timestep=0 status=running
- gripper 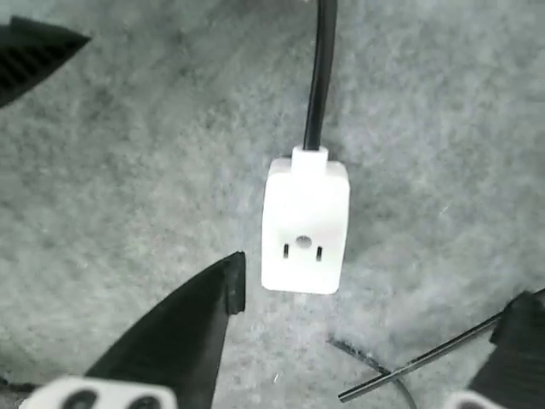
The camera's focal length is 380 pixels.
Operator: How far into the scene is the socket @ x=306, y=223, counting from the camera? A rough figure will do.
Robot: 13 cm.
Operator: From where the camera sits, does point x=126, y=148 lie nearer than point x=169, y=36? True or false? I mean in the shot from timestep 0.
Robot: False.
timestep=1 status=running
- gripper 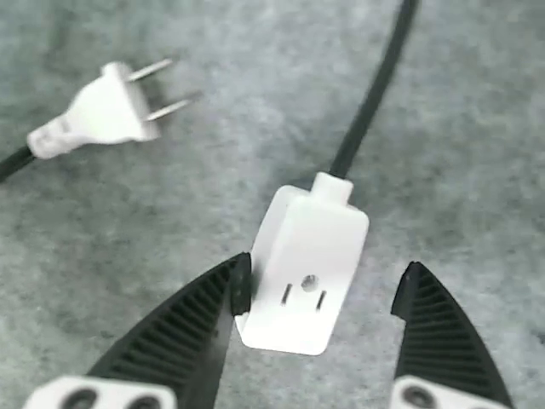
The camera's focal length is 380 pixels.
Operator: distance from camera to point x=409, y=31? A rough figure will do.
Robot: 11 cm.
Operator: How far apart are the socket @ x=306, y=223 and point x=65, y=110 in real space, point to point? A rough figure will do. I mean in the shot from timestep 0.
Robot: 9 cm.
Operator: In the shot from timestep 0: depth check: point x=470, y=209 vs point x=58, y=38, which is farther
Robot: Point x=470, y=209.
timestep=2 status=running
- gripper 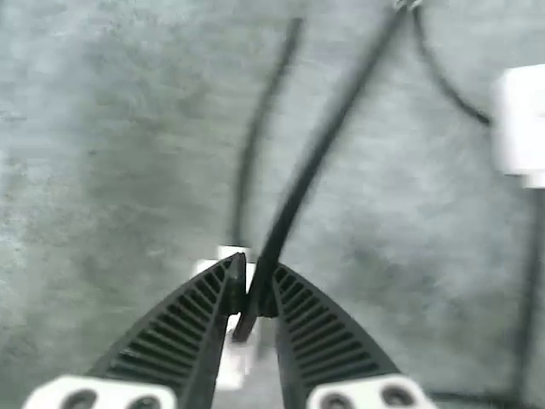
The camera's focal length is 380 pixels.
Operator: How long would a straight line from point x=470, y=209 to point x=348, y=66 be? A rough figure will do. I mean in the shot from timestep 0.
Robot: 7 cm.
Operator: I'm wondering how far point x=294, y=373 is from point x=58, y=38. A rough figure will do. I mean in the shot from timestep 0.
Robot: 18 cm.
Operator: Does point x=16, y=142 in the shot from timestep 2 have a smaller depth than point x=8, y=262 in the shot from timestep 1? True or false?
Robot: False.
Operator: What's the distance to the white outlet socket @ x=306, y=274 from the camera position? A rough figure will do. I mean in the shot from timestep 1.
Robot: 12 cm.
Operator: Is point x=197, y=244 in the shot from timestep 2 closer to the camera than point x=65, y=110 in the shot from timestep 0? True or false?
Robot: False.
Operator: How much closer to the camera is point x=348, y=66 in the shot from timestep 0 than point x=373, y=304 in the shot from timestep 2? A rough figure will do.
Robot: 7 cm.
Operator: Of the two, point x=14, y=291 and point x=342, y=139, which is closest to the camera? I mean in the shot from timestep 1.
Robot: Point x=342, y=139.
